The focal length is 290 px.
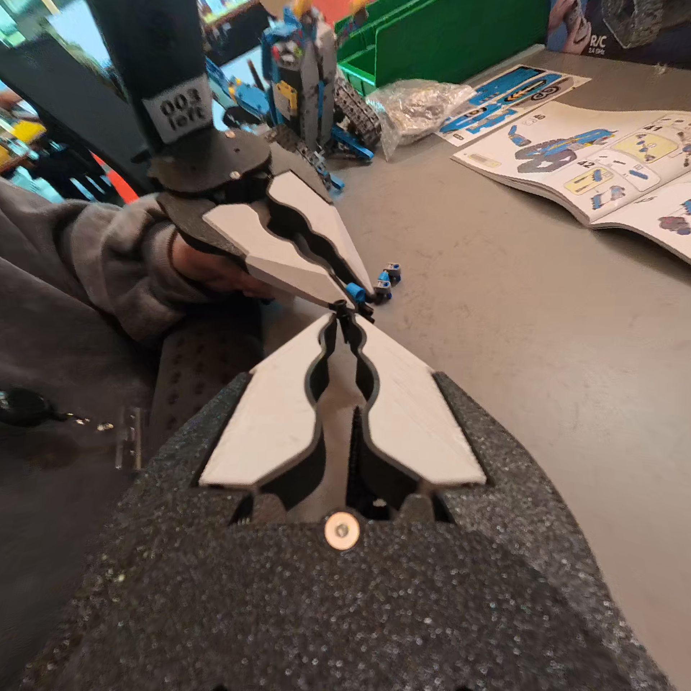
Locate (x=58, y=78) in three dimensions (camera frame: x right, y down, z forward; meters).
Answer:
(-0.912, -0.849, 0.923)

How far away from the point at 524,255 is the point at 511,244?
0.055ft

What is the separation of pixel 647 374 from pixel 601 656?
183mm

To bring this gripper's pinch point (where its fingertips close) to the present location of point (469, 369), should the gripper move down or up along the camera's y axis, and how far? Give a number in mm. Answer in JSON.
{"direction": "down", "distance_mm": 31}

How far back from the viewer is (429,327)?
0.730 ft

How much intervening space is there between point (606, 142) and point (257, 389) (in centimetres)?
35.5

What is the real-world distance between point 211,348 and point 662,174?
0.386 metres

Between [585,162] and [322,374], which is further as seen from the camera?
[585,162]

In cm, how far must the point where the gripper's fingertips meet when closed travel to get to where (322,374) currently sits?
5.4

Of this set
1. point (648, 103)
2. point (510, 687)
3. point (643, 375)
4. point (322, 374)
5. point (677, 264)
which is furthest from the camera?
point (648, 103)

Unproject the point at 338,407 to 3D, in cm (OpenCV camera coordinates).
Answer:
(-0.5, 4.4, 20.9)

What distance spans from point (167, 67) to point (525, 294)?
25.4 centimetres

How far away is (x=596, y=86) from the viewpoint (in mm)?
327

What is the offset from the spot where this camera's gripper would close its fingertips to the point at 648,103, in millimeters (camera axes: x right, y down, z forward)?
(298, -222, 132)

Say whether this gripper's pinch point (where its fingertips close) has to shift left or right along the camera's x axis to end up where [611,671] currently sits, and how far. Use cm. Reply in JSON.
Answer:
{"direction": "right", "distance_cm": 3.5}

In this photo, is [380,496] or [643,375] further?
[643,375]

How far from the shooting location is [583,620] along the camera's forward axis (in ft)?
0.147

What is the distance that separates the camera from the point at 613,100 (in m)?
0.304

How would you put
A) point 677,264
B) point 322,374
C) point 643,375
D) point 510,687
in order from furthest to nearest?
point 677,264
point 643,375
point 322,374
point 510,687

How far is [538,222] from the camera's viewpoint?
9.68 inches

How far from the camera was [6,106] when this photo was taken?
106.35 inches

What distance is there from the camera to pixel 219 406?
8.2 cm

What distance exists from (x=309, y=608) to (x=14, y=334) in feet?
1.022

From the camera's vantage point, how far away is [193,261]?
232 mm

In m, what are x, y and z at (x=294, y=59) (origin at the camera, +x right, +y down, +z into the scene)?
(-0.049, -0.273, 0.277)

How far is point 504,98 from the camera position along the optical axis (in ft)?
1.242

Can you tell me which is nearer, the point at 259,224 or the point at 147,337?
the point at 259,224
